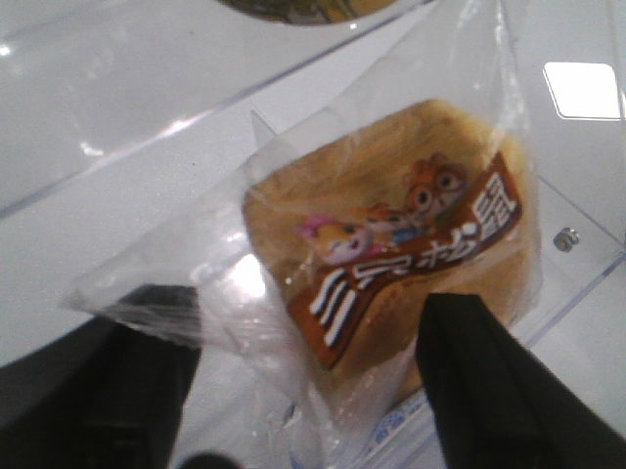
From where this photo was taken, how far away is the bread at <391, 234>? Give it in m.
0.122
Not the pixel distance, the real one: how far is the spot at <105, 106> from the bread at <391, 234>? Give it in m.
0.304
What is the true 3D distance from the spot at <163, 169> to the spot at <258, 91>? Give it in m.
0.098
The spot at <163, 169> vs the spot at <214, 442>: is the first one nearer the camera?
No.
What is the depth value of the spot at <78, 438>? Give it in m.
0.071
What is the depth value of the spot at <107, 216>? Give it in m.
0.306
